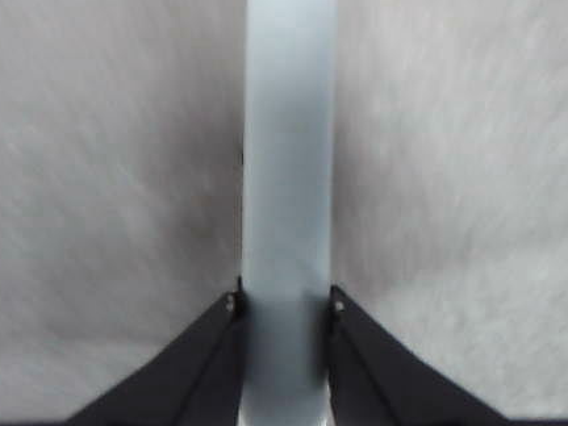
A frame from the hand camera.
The point at [136, 184] sits 10.6 in from the camera.
The point at [24, 61] sits 11.2 in from the camera.
The cup brush seen at [287, 133] sits 4.4 in from the camera.
The point at [159, 28] sits 11.5 in from the camera.
The point at [367, 178] sits 10.8 in from the camera.
The point at [136, 188] sits 10.5 in from the camera.
The point at [362, 187] appears at a camera distance of 10.8 in.
The depth of the point at [527, 70] is 11.7 in.
